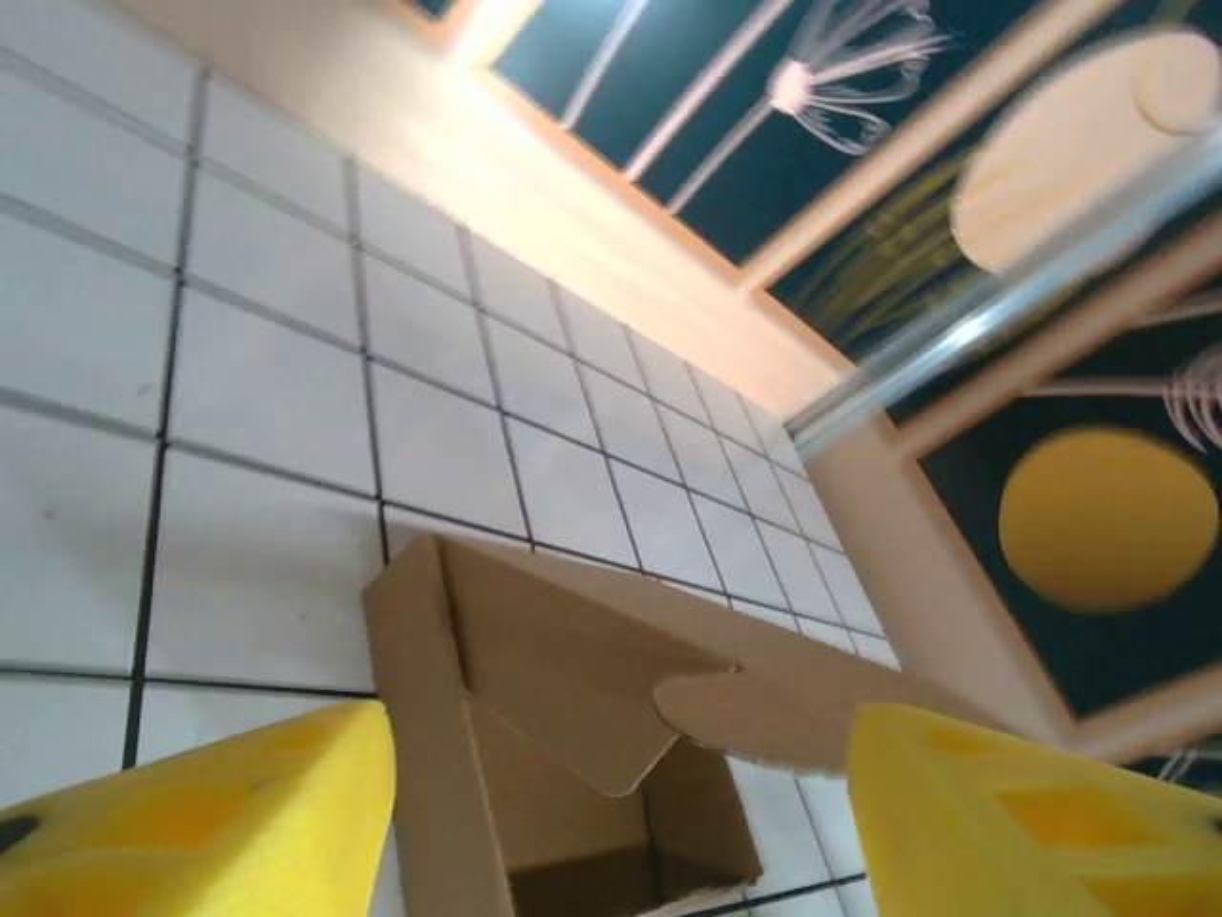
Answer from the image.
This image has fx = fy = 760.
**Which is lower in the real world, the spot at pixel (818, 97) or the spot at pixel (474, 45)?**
Of the spot at pixel (818, 97) and the spot at pixel (474, 45), the spot at pixel (474, 45) is lower.

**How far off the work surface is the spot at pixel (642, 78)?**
The spot at pixel (642, 78) is 17.4 cm above the work surface.

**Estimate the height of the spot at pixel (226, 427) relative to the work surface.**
Measured up from the work surface, the spot at pixel (226, 427) is at 0.0 cm.

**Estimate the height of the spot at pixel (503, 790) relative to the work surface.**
Measured up from the work surface, the spot at pixel (503, 790) is at 0.0 cm.

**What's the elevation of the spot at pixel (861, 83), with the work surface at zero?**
Measured up from the work surface, the spot at pixel (861, 83) is at 28.6 cm.

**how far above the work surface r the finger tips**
The tool tip's height over the work surface is 19.8 cm.

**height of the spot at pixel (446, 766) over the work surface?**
Relative to the work surface, the height of the spot at pixel (446, 766) is 3.8 cm.

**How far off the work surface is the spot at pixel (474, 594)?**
Relative to the work surface, the height of the spot at pixel (474, 594) is 6.8 cm.

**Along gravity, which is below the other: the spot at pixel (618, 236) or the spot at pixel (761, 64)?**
The one that's lower is the spot at pixel (618, 236).

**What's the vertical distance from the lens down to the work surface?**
The lens's height over the work surface is 25.9 cm.

